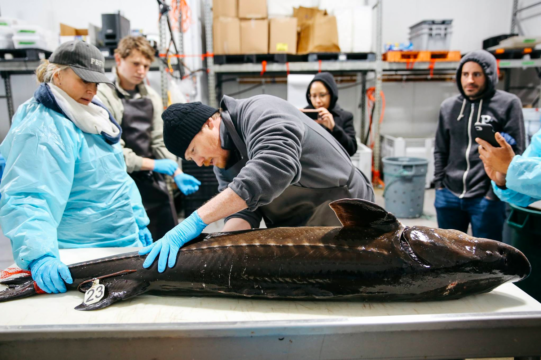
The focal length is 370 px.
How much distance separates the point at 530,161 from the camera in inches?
68.7

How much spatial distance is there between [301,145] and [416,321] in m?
0.79

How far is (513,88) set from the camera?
22.7 feet

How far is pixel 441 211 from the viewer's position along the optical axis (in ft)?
9.20

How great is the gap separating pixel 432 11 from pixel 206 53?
166 inches

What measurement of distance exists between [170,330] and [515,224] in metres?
2.16

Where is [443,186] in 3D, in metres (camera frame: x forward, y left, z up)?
(2.83, -1.32, -0.05)

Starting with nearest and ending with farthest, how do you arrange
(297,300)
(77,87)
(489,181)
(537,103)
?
(297,300), (77,87), (489,181), (537,103)

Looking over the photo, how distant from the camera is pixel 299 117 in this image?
161cm

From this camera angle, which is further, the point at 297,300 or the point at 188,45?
the point at 188,45

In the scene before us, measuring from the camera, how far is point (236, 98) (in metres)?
6.85

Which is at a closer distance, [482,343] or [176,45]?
[482,343]

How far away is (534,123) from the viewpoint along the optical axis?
15.5 feet

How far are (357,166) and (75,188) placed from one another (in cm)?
371

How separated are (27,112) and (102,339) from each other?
105 cm

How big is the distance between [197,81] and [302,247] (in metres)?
4.48

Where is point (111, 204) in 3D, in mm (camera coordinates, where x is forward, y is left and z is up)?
(1803, 773, -120)

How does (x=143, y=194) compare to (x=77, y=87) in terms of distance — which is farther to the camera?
(x=143, y=194)

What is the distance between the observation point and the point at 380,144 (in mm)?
6609

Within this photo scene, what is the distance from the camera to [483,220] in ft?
8.38

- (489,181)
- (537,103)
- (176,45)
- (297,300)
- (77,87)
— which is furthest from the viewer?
(537,103)

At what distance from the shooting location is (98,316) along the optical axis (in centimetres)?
125

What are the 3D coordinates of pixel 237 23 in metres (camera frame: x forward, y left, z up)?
(5.14, 0.46, 2.18)
